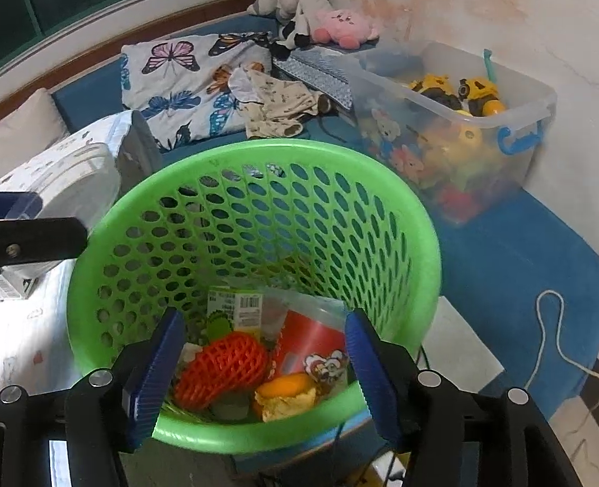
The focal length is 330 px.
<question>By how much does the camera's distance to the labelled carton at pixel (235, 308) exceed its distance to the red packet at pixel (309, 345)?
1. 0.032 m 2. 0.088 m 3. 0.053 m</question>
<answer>3</answer>
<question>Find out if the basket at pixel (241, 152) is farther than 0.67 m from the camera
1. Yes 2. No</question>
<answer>2</answer>
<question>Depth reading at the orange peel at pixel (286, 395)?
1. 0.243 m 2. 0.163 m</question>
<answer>1</answer>
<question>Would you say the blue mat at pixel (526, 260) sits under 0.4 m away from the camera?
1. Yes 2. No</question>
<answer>2</answer>
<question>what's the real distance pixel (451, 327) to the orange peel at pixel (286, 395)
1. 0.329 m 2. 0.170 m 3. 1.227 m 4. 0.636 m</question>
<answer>1</answer>
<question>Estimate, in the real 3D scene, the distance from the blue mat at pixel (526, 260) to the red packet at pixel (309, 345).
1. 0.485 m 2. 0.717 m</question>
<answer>1</answer>
